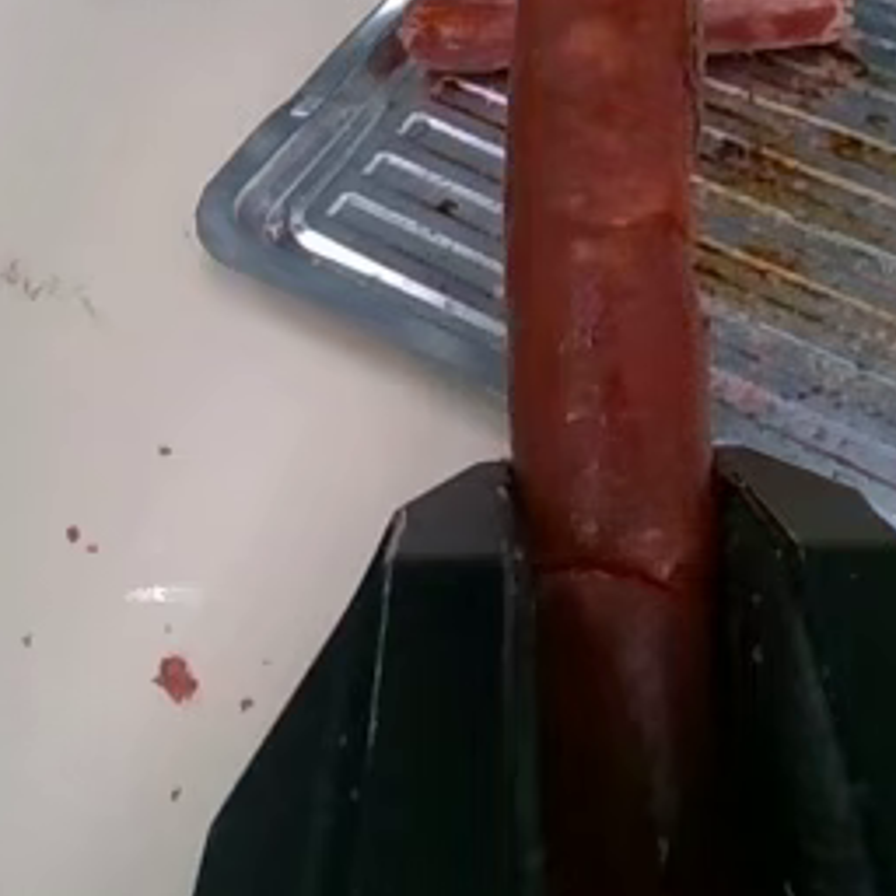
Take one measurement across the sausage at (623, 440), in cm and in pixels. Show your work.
True size ~ 1.3 cm
Edge pixels: (512, 446), (707, 437)
Size in the image = sqrt((707 - 512)**2 + (446 - 437)**2) = 195 px
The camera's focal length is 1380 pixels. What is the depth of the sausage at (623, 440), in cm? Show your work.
Depth = focal length * true size / size in the image = 1380 * 1.3 / 195 = 9.2 cm
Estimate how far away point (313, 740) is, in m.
0.068
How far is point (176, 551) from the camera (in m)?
0.256
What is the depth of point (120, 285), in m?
0.290
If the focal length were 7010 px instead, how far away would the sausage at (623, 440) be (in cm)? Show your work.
Depth = focal length * true size / size in the image = 7010 * 1.3 / 195 = 46.7 cm
